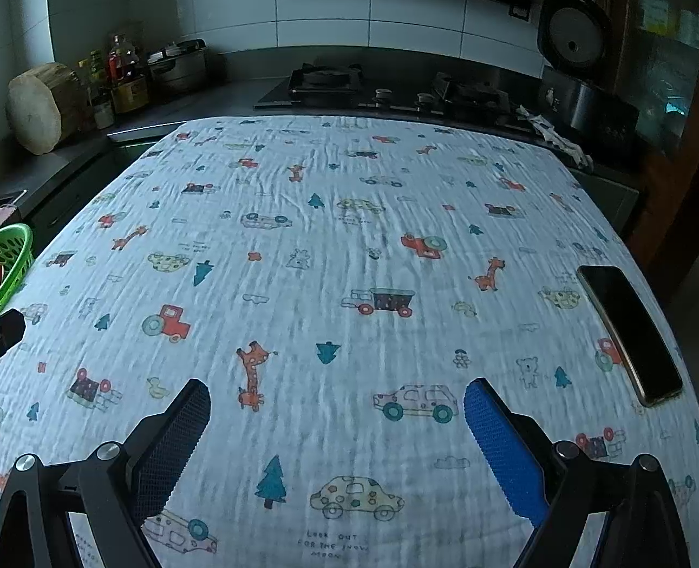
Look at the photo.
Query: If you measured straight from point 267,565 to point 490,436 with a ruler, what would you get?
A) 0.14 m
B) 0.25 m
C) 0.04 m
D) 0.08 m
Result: A
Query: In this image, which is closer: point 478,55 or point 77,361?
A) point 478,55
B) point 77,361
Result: B
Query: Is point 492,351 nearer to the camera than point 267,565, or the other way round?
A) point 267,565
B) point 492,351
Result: A
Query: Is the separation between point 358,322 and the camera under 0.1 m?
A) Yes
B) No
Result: B
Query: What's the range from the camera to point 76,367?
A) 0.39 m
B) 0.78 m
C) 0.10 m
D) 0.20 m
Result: D
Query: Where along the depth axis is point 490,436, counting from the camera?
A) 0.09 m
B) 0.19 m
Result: A
